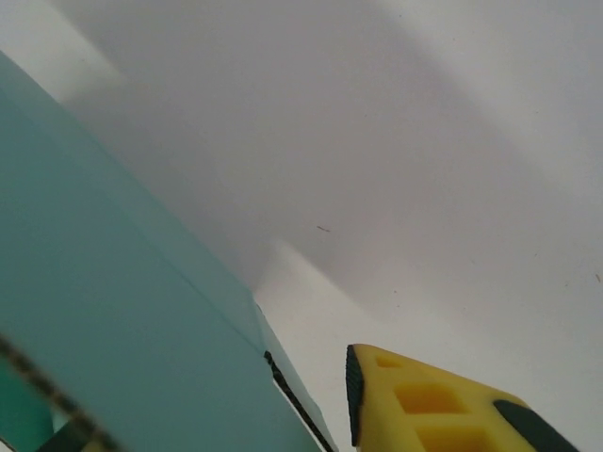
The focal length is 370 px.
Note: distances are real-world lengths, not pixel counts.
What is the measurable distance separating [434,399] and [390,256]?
5.82 inches

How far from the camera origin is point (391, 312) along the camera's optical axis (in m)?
0.216

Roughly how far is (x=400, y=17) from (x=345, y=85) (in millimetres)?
55

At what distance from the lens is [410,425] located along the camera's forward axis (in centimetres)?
5.8

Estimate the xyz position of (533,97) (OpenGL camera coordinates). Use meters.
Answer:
(0.144, 0.080, -0.228)

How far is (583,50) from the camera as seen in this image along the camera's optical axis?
23.2 cm

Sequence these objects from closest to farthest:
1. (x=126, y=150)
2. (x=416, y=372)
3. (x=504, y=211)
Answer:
1. (x=416, y=372)
2. (x=126, y=150)
3. (x=504, y=211)

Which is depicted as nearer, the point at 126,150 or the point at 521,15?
the point at 126,150

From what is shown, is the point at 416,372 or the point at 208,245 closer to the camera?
the point at 416,372

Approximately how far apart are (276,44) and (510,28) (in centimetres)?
14.6

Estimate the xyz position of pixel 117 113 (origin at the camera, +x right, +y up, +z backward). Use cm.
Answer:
(-10.2, 6.1, -20.1)

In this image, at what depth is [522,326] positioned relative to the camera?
0.225 metres

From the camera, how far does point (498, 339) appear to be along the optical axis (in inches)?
8.77

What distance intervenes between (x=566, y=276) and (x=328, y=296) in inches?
5.98

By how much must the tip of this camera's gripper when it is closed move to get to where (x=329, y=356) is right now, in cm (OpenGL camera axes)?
(1.4, -4.0, -11.8)

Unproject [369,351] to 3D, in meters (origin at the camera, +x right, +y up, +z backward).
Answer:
(0.015, -0.029, -0.086)

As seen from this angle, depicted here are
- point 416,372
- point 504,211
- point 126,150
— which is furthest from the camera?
point 504,211

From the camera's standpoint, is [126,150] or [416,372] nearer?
[416,372]

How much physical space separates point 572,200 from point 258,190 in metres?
0.196

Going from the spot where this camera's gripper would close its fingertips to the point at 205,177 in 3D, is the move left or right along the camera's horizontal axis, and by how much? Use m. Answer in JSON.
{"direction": "left", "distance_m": 0.055}

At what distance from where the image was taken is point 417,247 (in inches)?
8.58

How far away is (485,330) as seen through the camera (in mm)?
222

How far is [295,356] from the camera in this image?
209 mm

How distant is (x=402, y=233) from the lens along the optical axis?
21.7 centimetres

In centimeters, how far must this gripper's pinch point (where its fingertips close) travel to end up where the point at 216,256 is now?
12.3

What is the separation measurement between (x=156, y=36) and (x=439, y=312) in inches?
8.94

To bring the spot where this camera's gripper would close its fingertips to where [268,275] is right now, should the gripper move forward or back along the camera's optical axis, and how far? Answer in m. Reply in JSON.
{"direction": "forward", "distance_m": 0.115}
